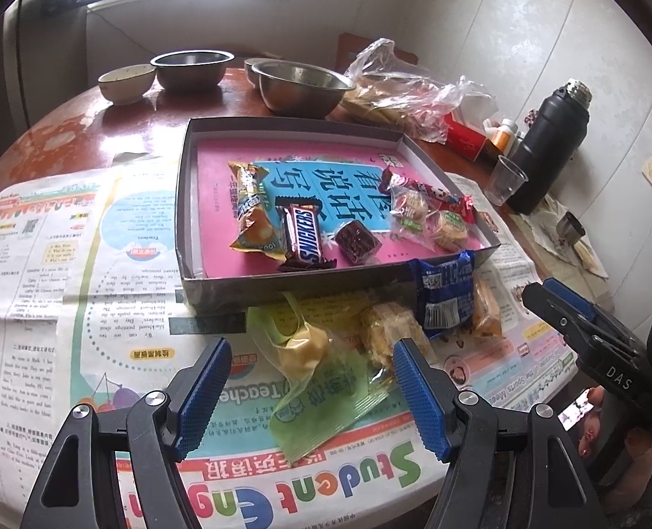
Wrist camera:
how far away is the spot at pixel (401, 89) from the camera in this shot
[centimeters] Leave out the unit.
39.0
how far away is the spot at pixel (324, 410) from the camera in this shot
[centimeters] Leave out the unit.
15.5
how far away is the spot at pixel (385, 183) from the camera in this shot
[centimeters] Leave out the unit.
29.9
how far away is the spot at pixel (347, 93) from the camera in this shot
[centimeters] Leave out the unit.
43.3
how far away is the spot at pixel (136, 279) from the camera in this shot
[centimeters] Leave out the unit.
17.0
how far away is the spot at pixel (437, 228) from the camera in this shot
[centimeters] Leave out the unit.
25.5
